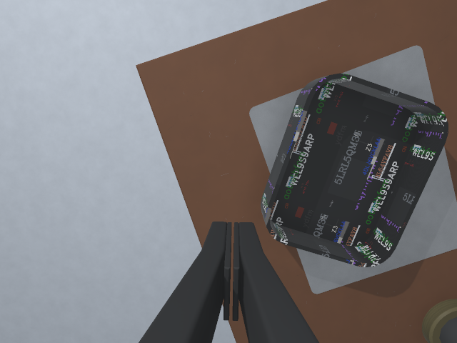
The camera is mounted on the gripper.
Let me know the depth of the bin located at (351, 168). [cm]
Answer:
42.2cm
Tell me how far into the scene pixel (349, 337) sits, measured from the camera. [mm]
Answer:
484mm
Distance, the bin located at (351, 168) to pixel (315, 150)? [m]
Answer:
0.058m
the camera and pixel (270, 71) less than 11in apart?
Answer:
no
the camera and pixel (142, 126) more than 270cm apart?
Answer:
no
